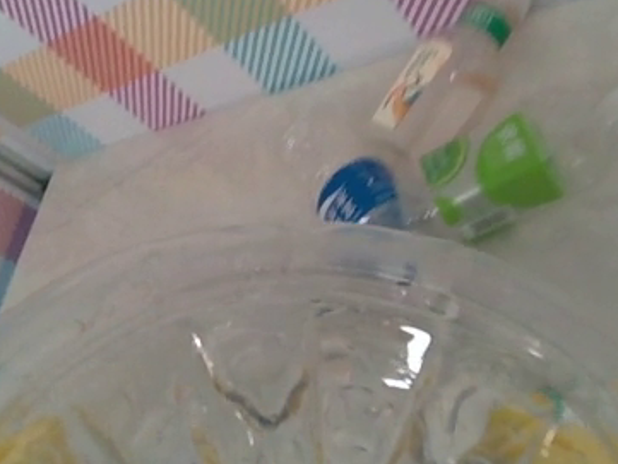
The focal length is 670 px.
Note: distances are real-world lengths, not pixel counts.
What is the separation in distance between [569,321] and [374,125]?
0.193 meters

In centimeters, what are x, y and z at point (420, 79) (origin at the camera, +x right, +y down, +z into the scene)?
(8.1, -11.2, 49.3)

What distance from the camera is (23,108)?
0.792 metres

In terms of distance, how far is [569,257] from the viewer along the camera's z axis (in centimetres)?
43.4

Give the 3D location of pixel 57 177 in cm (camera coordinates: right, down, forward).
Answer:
(-33.8, -7.3, 88.1)

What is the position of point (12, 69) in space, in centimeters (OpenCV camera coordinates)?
(-33.1, -18.2, 72.3)

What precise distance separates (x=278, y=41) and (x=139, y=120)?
0.763 ft

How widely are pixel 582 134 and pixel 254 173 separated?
30.0 cm

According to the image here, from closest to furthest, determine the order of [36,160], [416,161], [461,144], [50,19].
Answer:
[461,144]
[416,161]
[50,19]
[36,160]

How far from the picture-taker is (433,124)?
1.565ft

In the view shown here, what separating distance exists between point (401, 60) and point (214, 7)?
0.577ft

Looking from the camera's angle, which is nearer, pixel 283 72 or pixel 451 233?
pixel 451 233

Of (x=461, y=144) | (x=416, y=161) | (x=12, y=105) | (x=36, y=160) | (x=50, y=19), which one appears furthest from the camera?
(x=36, y=160)

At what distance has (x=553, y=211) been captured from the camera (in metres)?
0.453

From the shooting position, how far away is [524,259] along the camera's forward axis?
450 mm

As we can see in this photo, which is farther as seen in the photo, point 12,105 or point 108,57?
point 12,105

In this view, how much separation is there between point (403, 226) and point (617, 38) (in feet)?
0.674

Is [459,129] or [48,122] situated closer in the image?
[459,129]

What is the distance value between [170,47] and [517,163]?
38.4cm

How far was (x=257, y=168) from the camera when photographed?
2.133 ft

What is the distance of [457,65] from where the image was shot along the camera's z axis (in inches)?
19.00

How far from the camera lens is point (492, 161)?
1.404 ft

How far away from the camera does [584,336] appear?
15.83 inches
